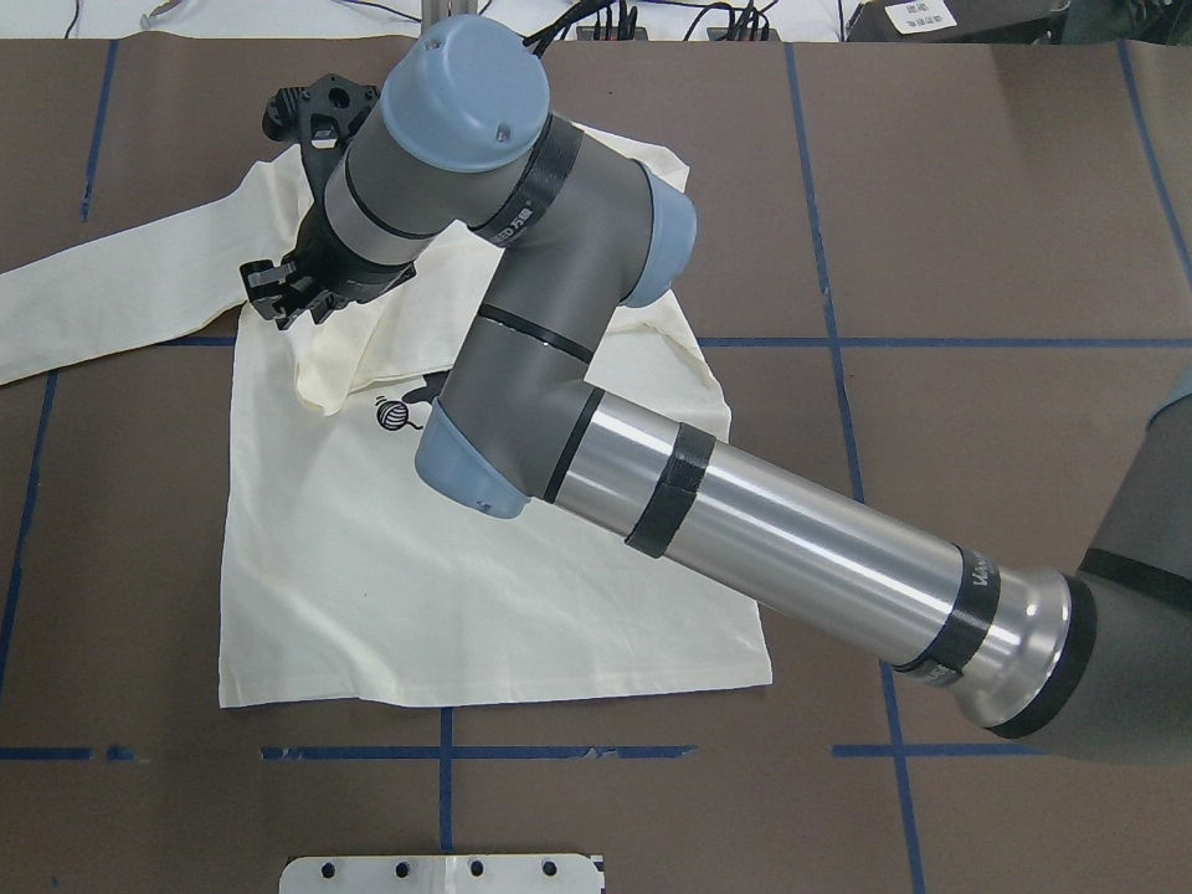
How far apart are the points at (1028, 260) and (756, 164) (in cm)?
30.6
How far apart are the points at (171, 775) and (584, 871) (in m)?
0.358
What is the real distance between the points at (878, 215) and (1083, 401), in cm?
28.2
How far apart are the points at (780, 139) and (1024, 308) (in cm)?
31.9
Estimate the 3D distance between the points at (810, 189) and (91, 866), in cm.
97.7
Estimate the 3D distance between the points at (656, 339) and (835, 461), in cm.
21.3
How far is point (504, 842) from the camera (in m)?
0.733
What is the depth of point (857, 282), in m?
0.931
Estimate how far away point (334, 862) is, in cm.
71.4
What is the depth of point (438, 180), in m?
0.459
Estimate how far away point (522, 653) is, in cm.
78.2
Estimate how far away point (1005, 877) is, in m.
0.729
